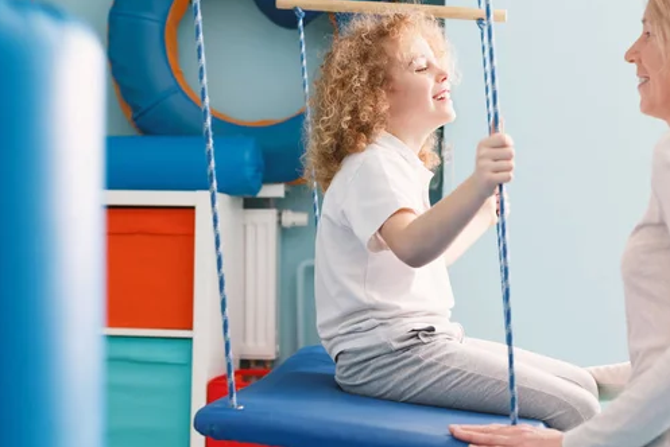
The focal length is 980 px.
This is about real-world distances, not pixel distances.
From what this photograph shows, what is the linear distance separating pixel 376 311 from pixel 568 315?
1.18 meters

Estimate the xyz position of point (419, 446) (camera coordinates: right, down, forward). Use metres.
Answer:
(0.10, 0.26, 1.13)

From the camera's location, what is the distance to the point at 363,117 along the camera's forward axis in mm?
1557

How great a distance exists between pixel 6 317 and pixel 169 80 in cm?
225

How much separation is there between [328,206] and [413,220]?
0.20 metres

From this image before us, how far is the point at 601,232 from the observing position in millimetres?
2467

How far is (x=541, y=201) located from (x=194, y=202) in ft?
3.07

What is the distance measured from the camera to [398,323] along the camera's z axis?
1.40 meters

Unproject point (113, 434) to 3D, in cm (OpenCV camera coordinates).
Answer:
(-62, 60, 277)

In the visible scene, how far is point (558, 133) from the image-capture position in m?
2.50

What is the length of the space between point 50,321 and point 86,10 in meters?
2.72

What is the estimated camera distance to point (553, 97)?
2509mm

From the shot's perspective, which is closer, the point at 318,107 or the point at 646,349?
the point at 646,349

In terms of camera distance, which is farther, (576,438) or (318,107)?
(318,107)

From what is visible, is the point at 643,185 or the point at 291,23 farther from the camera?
the point at 291,23

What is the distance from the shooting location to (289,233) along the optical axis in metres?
3.09

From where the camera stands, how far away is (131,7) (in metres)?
2.93

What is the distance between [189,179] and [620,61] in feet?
3.91

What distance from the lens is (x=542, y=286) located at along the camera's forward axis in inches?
97.4

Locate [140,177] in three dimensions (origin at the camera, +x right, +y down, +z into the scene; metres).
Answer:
(-0.54, -0.13, 2.75)

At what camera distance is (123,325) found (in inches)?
109

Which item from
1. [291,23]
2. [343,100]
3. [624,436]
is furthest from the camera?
[291,23]

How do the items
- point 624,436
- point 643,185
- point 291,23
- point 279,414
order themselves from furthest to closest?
point 291,23 → point 643,185 → point 279,414 → point 624,436
